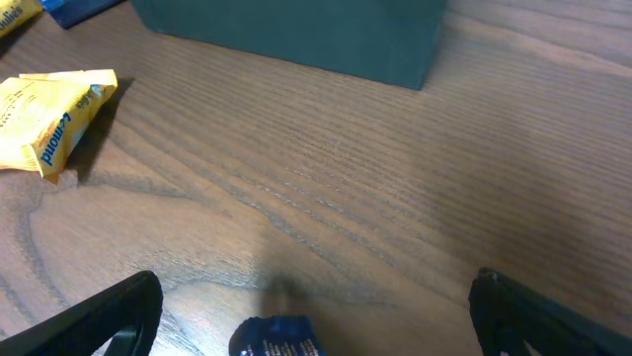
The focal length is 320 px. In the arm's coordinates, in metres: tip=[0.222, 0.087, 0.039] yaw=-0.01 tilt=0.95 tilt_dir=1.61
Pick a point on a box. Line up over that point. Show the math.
Box: pixel (295, 36)
Going straight down, the gripper lands at: (321, 314)
Gap right in the picture ≈ -0.011 m
Gap up in the picture ≈ 0.145 m
Picture right, in the arm's axes = (cos(yaw), sin(yaw)) = (cos(-0.01), sin(-0.01)) = (1.000, -0.010)
Picture up, in the arm's axes = (-sin(yaw), cos(yaw)) = (0.010, 1.000)
Move = gap right × picture right + gap up × picture up = -0.011 × (1.000, -0.010) + 0.145 × (0.010, 1.000) = (-0.010, 0.145) m
New position = tip + move = (0.222, 0.087) + (-0.010, 0.145) = (0.212, 0.232) m
Length of the move = √((-0.010)² + 0.145²) = 0.145 m
Lined up before moving (within 0.02 m)? 0.145 ≥ 0.02, so no
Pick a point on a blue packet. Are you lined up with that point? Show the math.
Blue packet: pixel (276, 339)
Going straight down, the gripper lands at: (321, 314)
Gap right in the picture ≈ -0.015 m
Gap up in the picture ≈ -0.010 m
Picture right, in the arm's axes = (cos(yaw), sin(yaw)) = (cos(-0.01), sin(-0.01)) = (1.000, -0.010)
Picture up, in the arm's axes = (-sin(yaw), cos(yaw)) = (0.010, 1.000)
Move = gap right × picture right + gap up × picture up = -0.015 × (1.000, -0.010) + (-0.010) × (0.010, 1.000) = (-0.015, -0.010) m
New position = tip + move = (0.222, 0.087) + (-0.015, -0.010) = (0.207, 0.077) m
Length of the move = √((-0.015)² + (-0.010)²) = 0.018 m
Lined up (within 0.02 m)? 0.018 < 0.02, so yes
